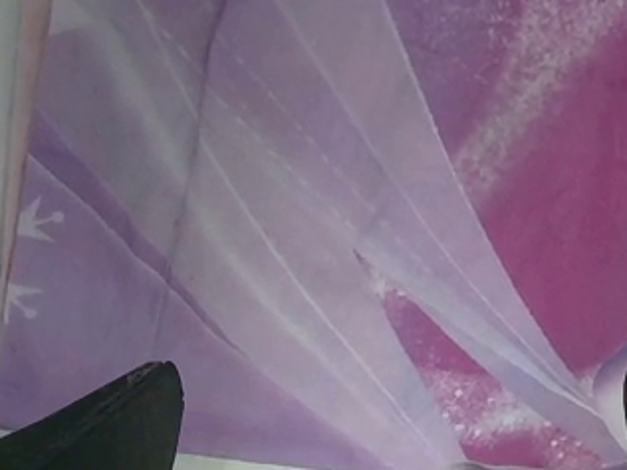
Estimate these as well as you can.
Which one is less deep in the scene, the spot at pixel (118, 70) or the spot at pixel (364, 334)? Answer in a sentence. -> Comparing the spot at pixel (118, 70) with the spot at pixel (364, 334), the nearer to the camera is the spot at pixel (118, 70).
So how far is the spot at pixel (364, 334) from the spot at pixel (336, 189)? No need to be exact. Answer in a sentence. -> The vector from the spot at pixel (364, 334) to the spot at pixel (336, 189) has a length of 5 cm.
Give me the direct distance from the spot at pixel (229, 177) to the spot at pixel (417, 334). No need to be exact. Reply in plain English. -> Straight-line distance, the spot at pixel (229, 177) to the spot at pixel (417, 334): 8 cm.
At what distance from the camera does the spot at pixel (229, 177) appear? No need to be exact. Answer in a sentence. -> In camera coordinates, the spot at pixel (229, 177) has a depth of 24 cm.
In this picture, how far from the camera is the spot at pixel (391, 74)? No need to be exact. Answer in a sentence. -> The z-distance from the camera to the spot at pixel (391, 74) is 23 cm.
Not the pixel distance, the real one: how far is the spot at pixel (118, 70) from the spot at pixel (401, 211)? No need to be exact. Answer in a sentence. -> The spot at pixel (401, 211) lies at a distance from the spot at pixel (118, 70) of about 9 cm.
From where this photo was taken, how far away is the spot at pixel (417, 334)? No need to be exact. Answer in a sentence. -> The spot at pixel (417, 334) sits 26 cm from the camera.
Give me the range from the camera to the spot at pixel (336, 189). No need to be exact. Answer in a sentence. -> The spot at pixel (336, 189) has a depth from the camera of 24 cm.
